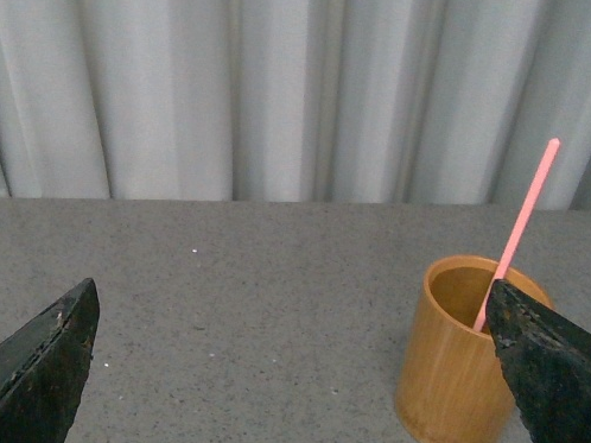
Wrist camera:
gripper has to go left to reach the bamboo holder seen at (464, 359)? (yes/no)
Answer: no
What's the along-axis gap between the gripper tips and the bamboo holder seen at (464, 359) (cm)? Just the number.
Answer: 12.9
Along the gripper's forward direction, how far do the fingertips have left to the pink chopstick seen at (520, 228) (cm)? Just the number.
Answer: 19.5
how far up or down should you move the gripper, in its own frame, to line up on the bamboo holder seen at (464, 359) (cm)? Just the number. Positive means up.
Answer: -17.7
Which direction, left or right, aligns the end effector with the pink chopstick seen at (520, 228)?
Answer: right
